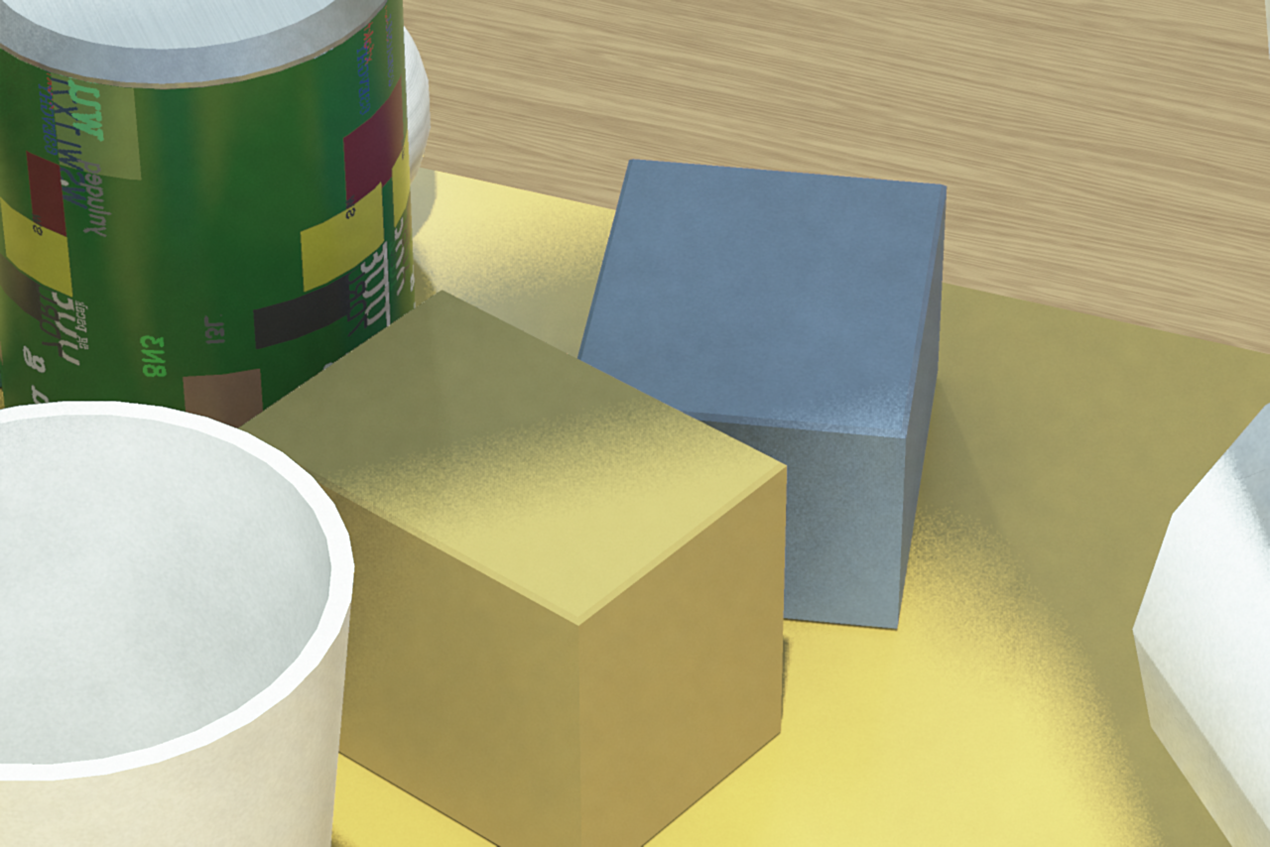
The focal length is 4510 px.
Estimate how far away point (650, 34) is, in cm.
236.8
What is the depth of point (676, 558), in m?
0.709
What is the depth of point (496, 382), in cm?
74.1
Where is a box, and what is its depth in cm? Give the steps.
Location: (541, 580)
Edges: (402, 788), (612, 377)
Apparent size = √((612 - 402)² + (788 - 377)²) = 462 px
Actual size ≈ 7.7 cm
Depth = focal length × actual size / apparent size = 4510 × 7.7 / 462 = 75.2 cm
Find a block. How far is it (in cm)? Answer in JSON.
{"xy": [790, 349], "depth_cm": 77.3}
